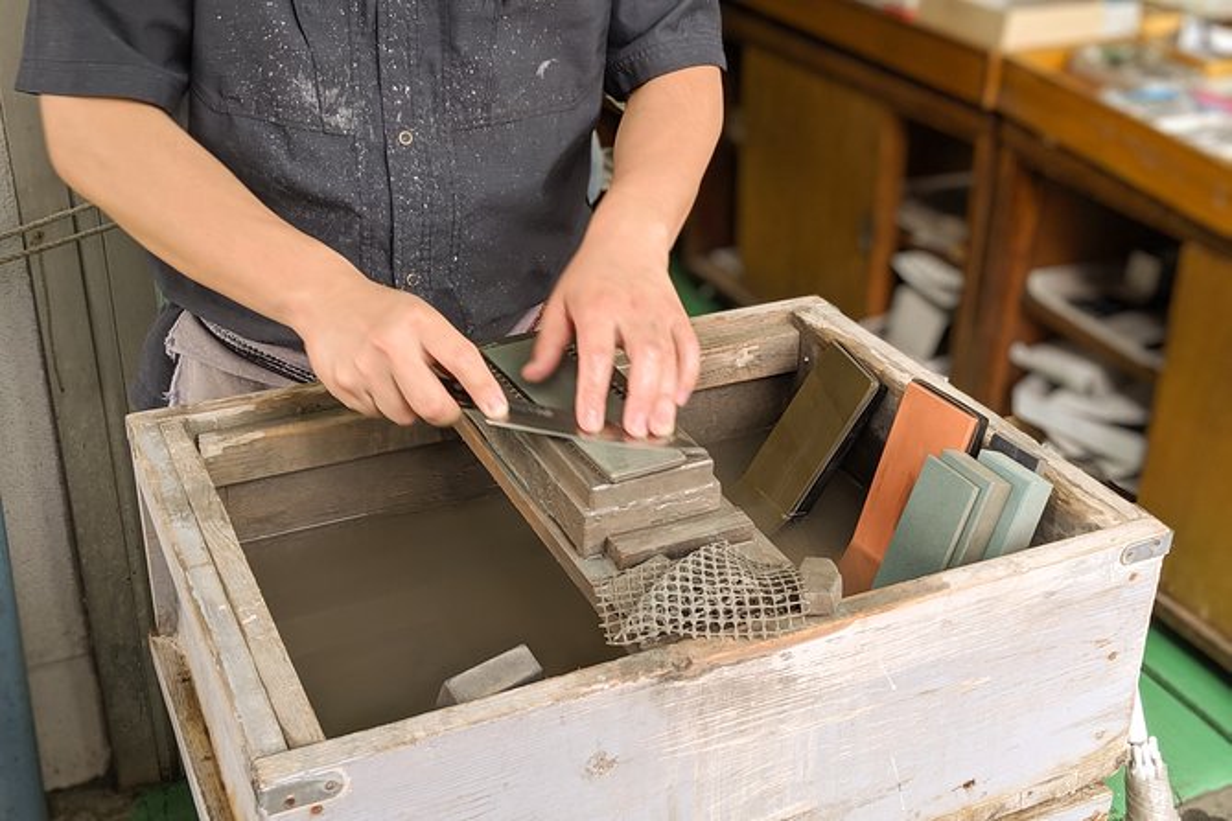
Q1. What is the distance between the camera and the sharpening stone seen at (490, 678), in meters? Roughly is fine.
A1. 2.1

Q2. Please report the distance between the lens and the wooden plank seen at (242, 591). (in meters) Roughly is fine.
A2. 2.2

